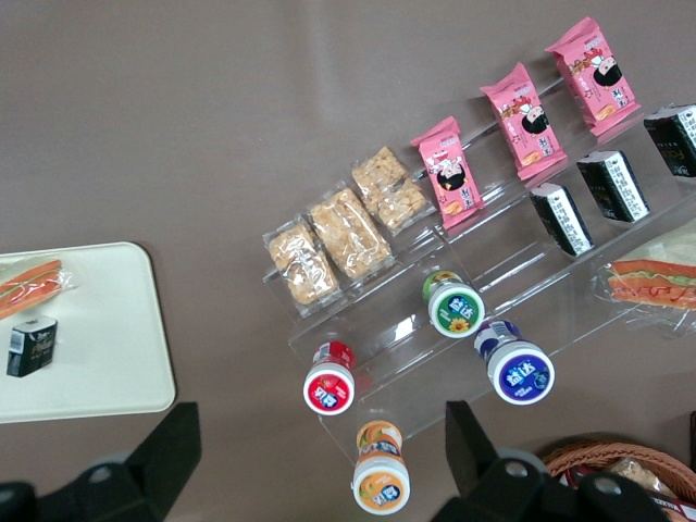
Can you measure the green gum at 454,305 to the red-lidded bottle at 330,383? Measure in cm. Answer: Estimated: 15.5 cm.
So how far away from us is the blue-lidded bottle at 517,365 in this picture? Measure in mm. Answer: Estimated at 366 mm.
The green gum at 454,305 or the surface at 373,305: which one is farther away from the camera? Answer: The surface at 373,305, by depth.
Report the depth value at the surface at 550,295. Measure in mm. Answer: About 531 mm.
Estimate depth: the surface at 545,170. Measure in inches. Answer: The surface at 545,170 sits about 19.8 in away.
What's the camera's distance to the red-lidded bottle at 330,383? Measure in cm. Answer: 44.6 cm from the camera.
